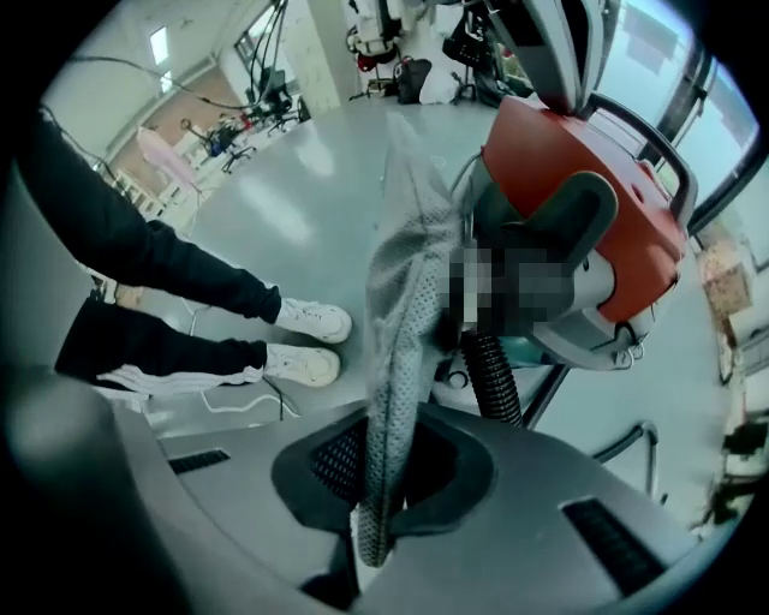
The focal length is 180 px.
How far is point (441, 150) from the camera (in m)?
0.716
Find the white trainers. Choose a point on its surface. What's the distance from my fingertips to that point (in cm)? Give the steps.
Where the fingertips would meet: pixel (377, 395), depth ~ 10.7 cm
White trainers: pixel (316, 321), depth ~ 44.2 cm
Ahead = object depth - fingertip depth = 44.2 - 10.7 = 33.5 cm
Right of the fingertips ~ -17.5 cm
Down from the fingertips ~ -2.4 cm
Total distance = sqrt(ahead**2 + right**2 + down**2) = sqrt(33.5**2 + (-17.5)**2 + (-2.4)**2) = 37.9 cm
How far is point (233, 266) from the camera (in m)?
0.322
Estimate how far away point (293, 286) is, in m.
0.561
